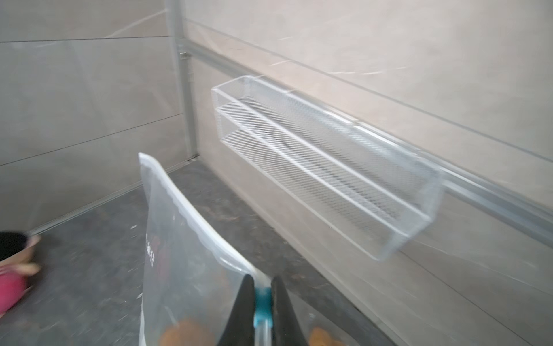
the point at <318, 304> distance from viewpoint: 521 millimetres.
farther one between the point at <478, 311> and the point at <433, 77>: The point at <478, 311>.
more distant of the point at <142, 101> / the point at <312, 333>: The point at <142, 101>.
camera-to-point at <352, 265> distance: 513 millimetres.
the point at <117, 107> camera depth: 616 millimetres.
